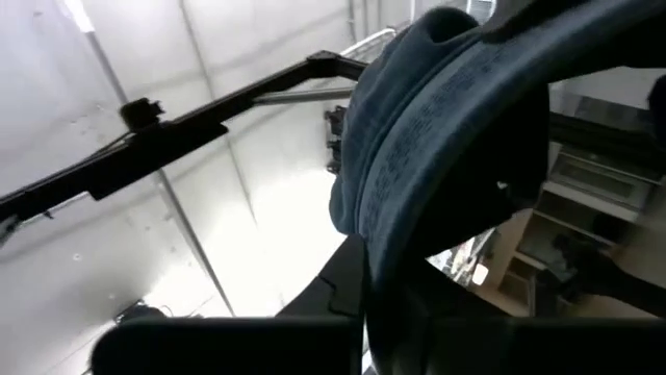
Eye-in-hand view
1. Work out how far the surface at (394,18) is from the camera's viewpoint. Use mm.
Around 3071 mm.
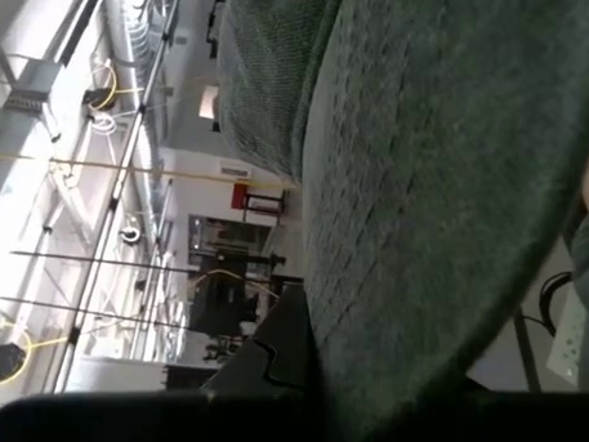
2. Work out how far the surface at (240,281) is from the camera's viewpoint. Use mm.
Around 3056 mm.
